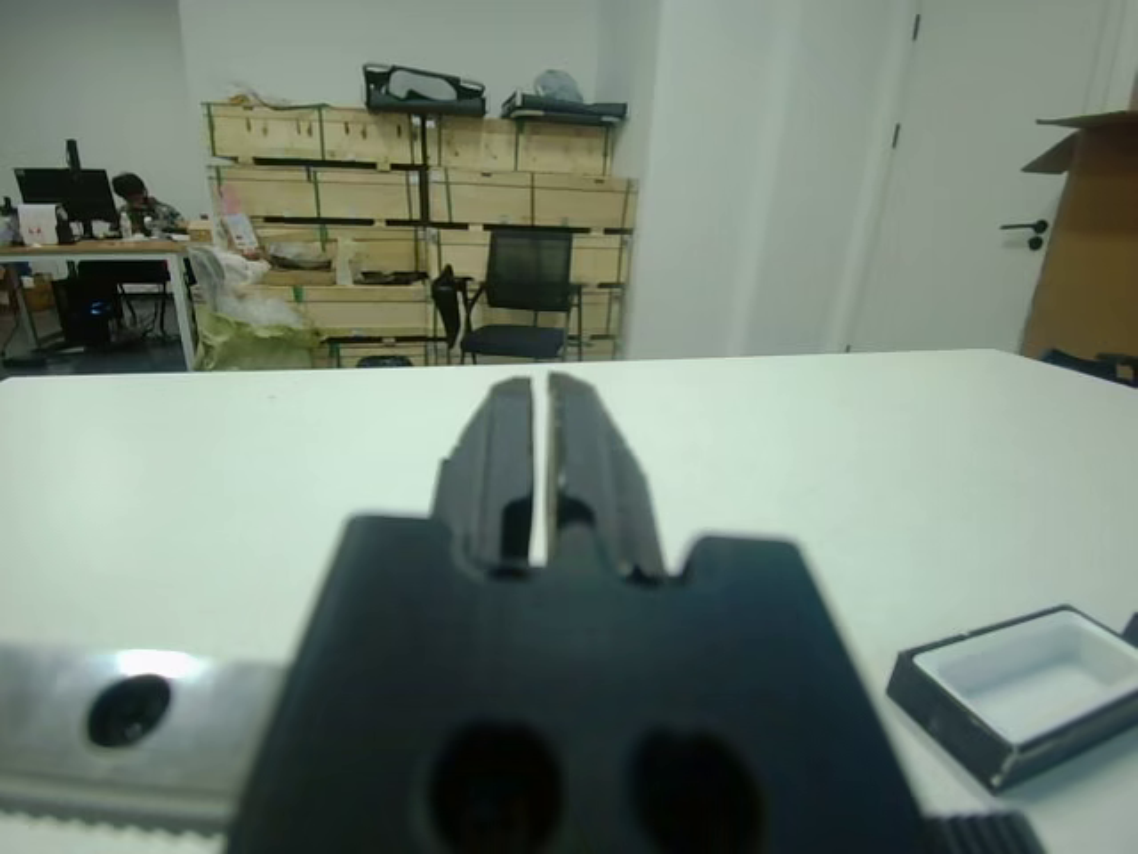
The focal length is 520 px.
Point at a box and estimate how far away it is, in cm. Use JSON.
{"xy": [1025, 692], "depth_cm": 20.2}
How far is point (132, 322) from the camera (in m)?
3.414
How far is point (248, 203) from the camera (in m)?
2.718
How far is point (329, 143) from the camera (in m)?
2.761
